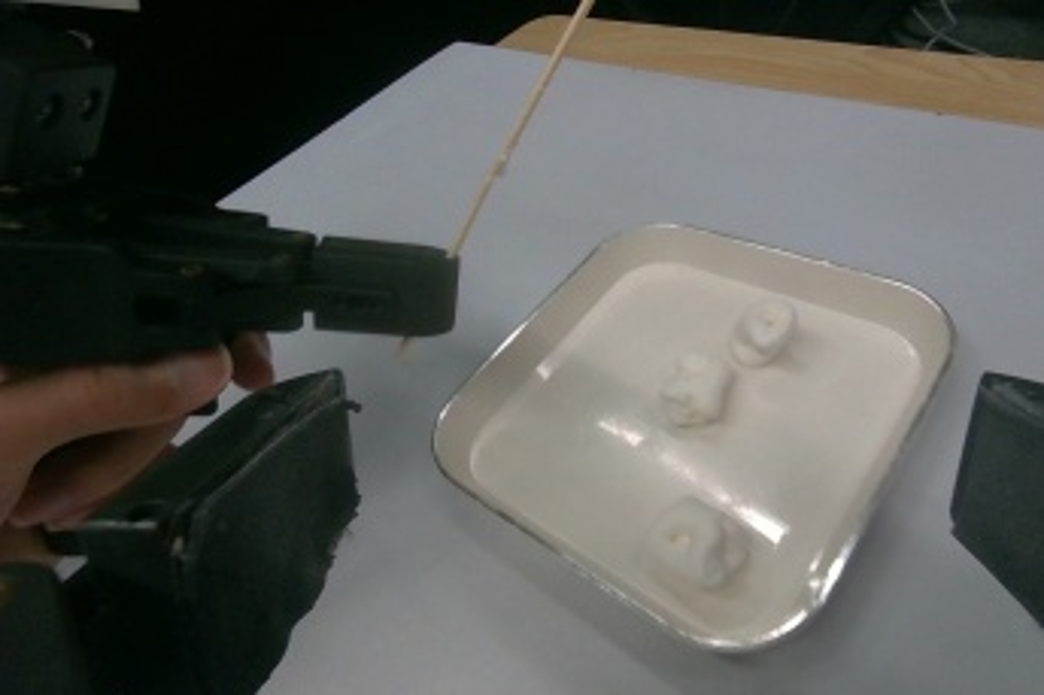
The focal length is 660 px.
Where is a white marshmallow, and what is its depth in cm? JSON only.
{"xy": [766, 326], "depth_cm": 23.7}
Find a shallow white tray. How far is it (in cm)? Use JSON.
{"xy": [559, 447], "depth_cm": 25.0}
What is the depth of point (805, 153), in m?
0.336
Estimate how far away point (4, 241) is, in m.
0.145
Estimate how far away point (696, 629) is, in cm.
19.1
